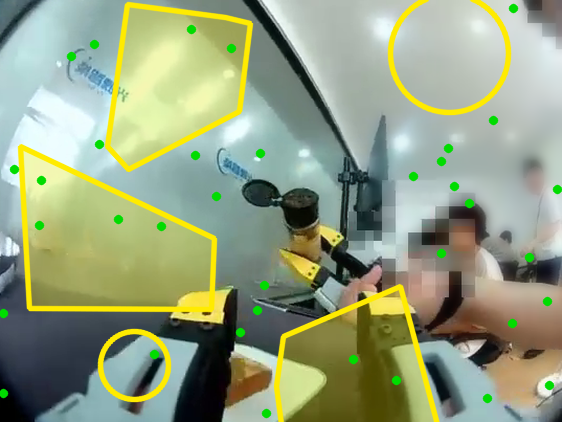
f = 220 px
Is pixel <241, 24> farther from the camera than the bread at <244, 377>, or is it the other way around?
Looks like pixel <241, 24>.
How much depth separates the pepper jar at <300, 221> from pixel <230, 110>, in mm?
Pixel <230, 110> is 649mm farther back.
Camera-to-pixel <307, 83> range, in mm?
Close to 1578mm.
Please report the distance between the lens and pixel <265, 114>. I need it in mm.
1104mm.
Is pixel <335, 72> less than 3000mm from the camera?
Yes
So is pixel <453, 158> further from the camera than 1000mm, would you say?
Yes
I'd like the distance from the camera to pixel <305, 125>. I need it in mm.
The camera is 1536mm from pixel <305, 125>.
